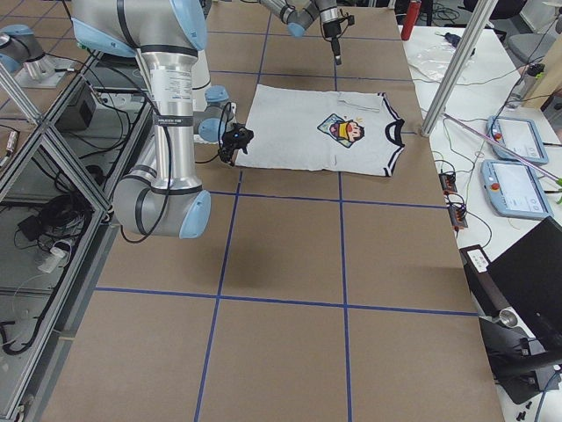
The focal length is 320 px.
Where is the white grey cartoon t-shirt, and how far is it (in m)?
(286, 127), 1.466 m
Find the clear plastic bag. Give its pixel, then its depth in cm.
(434, 61), 196.9 cm
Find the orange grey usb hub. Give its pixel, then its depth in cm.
(448, 182), 138.0 cm
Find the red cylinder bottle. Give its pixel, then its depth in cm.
(412, 14), 198.0 cm
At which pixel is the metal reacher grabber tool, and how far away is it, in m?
(483, 135), 1.550 m
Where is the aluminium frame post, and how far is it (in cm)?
(460, 62), 114.1 cm
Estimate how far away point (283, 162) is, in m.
1.350
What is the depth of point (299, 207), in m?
1.223
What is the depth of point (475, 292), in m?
1.113
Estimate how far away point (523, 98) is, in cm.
170.1
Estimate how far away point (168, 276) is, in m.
1.060
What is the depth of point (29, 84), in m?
1.682
